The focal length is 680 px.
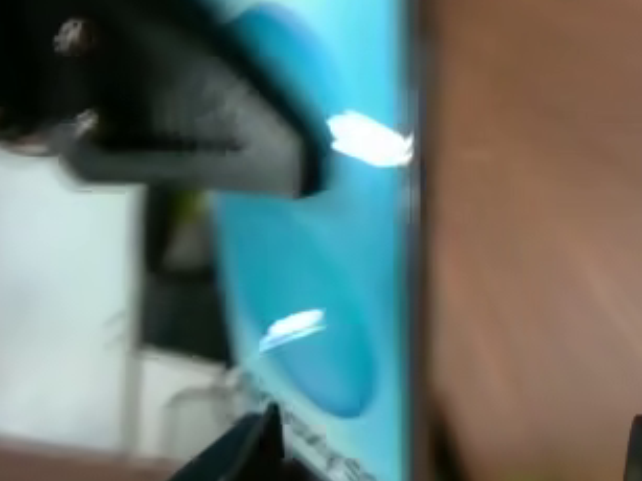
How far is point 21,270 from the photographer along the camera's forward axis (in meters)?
3.285

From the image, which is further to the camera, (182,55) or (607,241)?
(607,241)

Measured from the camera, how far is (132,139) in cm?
15.6

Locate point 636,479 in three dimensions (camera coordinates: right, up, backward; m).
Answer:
(0.042, -0.032, -0.086)

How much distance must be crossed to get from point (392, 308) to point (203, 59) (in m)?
0.058

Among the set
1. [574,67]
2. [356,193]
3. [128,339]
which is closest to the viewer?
[356,193]

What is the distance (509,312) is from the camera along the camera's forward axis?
0.439m

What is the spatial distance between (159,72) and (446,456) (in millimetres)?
445

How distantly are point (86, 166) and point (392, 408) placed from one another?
3.46 inches

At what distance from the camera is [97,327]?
3.384 metres

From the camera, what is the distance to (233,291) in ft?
0.582

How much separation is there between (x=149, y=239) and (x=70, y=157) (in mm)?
1586

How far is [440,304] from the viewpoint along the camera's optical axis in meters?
0.548

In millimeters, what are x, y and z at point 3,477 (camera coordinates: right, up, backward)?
(-154, -117, -379)

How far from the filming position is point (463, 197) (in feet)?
1.675

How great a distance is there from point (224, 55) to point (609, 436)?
296mm

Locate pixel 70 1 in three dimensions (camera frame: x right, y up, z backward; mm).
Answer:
(-49, 48, -144)

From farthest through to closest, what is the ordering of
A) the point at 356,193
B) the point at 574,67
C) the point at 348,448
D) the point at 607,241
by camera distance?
the point at 574,67 > the point at 607,241 > the point at 348,448 > the point at 356,193

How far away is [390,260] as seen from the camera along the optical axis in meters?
0.126

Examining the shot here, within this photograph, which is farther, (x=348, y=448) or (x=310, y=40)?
(x=348, y=448)

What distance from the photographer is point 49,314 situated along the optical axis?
3337mm

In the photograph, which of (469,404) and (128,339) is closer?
(469,404)

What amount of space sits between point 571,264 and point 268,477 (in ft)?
1.026
